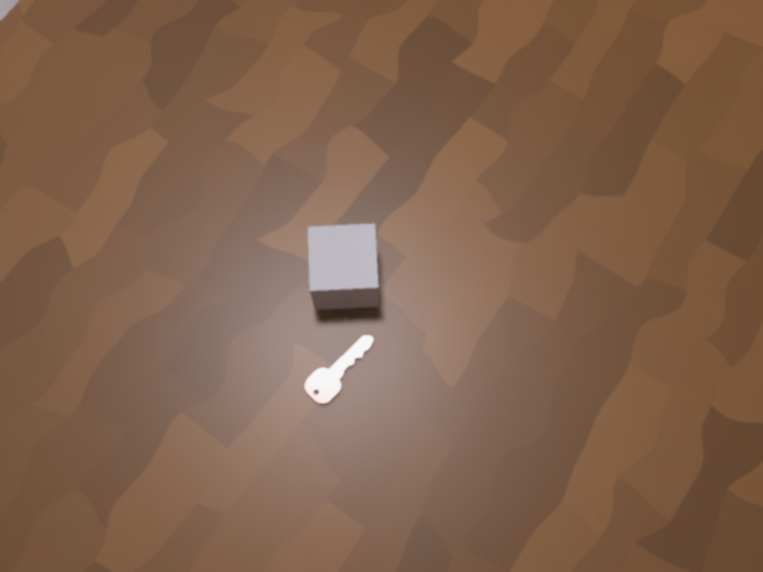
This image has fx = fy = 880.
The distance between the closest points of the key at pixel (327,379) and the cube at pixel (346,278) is 2 cm.
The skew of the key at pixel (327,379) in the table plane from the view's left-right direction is 46 degrees.
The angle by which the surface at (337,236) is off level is 0 degrees.
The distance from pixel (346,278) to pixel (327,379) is 6 cm.
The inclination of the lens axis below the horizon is 72 degrees.
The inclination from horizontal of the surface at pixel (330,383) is 1 degree.
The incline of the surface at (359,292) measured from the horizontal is 88 degrees.
